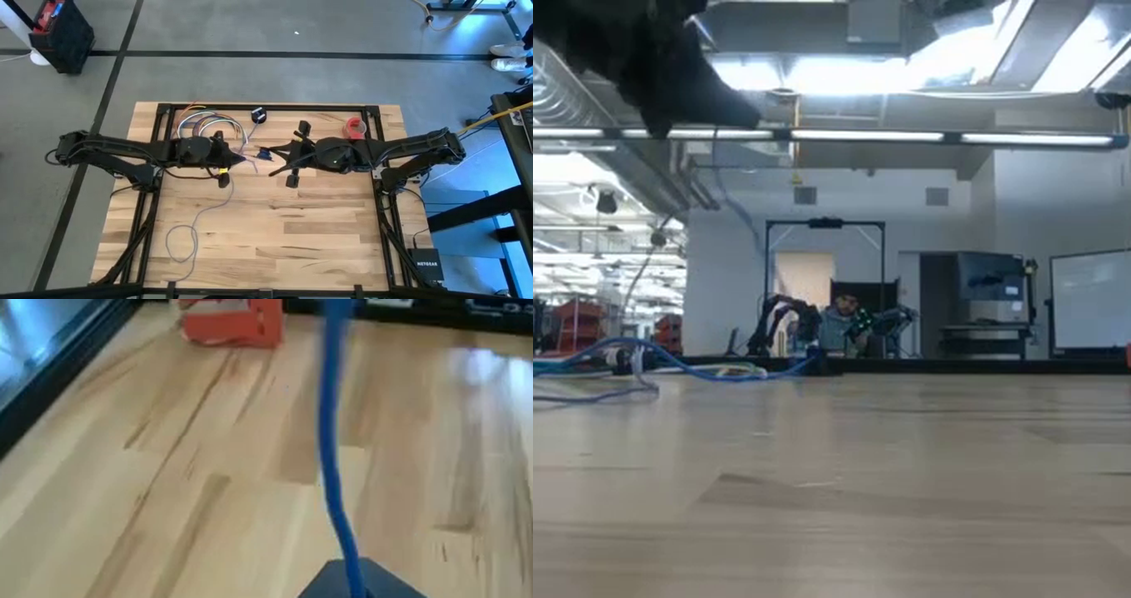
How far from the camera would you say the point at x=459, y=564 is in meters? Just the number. 0.338
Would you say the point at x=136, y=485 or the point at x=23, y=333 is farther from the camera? point at x=23, y=333
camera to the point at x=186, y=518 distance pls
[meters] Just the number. 0.387
